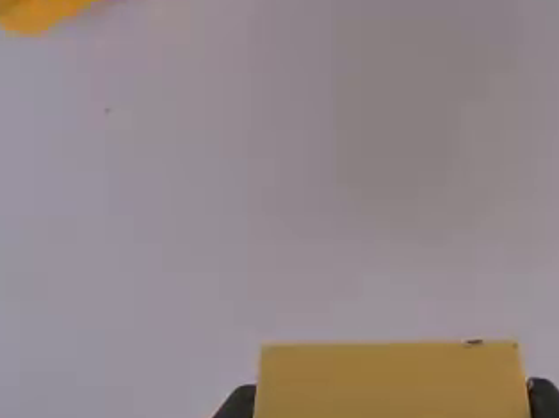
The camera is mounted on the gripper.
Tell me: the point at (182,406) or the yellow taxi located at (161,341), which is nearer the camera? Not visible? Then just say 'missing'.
missing
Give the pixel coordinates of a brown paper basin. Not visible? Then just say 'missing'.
missing
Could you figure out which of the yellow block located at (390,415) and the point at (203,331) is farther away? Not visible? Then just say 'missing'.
The point at (203,331).
